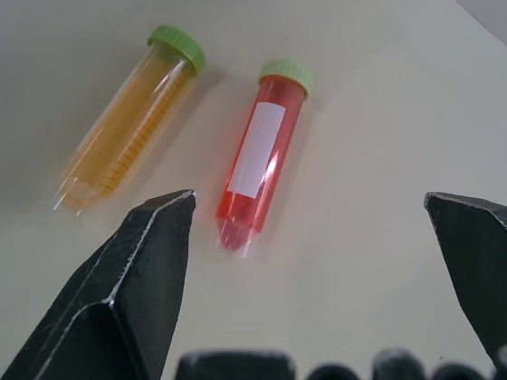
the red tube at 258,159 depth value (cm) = 20.7
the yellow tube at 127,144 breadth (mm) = 33
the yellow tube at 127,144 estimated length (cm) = 12.0
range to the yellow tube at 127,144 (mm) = 198
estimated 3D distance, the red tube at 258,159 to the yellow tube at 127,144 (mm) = 74
